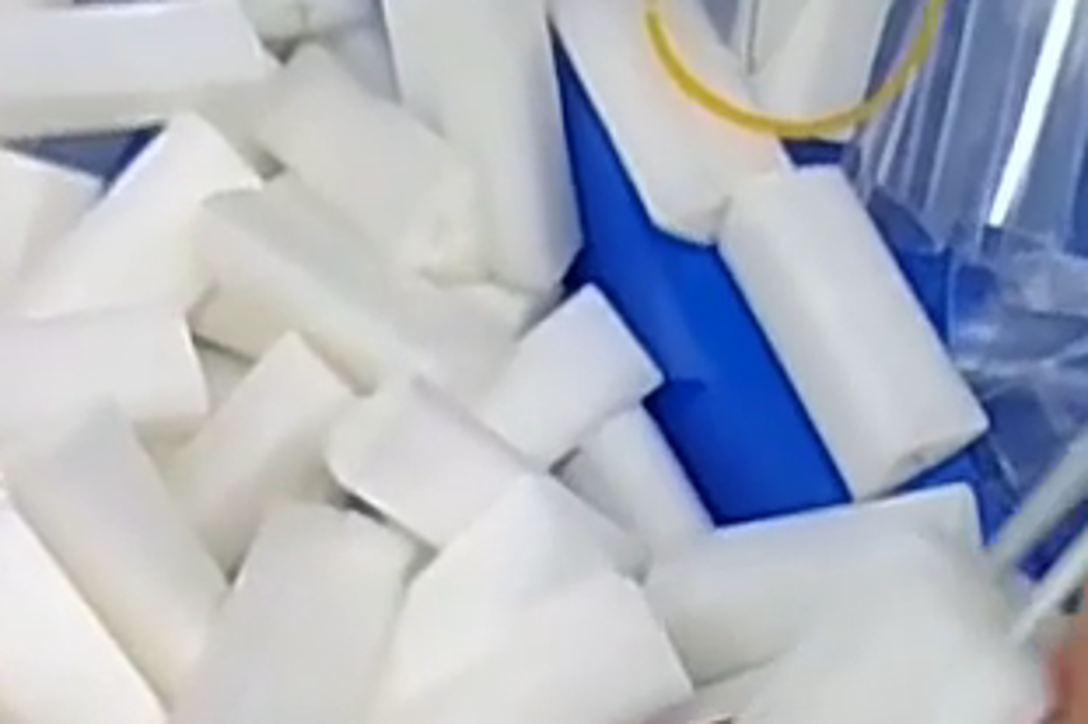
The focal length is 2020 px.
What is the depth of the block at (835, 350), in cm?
28.6
